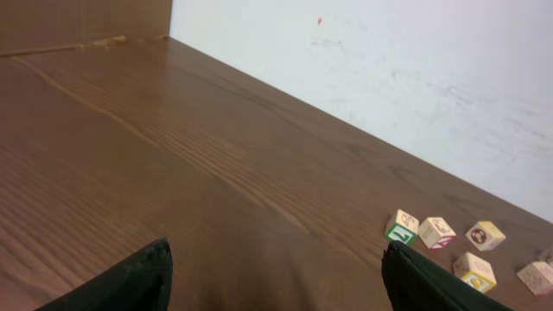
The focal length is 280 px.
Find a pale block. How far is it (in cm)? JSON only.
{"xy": [485, 234], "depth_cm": 39.7}
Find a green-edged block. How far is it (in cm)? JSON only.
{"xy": [398, 233], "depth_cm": 35.4}
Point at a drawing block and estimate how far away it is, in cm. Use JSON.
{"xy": [473, 270], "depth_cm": 32.1}
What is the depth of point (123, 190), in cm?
29.7
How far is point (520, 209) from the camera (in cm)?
54.4
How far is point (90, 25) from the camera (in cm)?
51.6
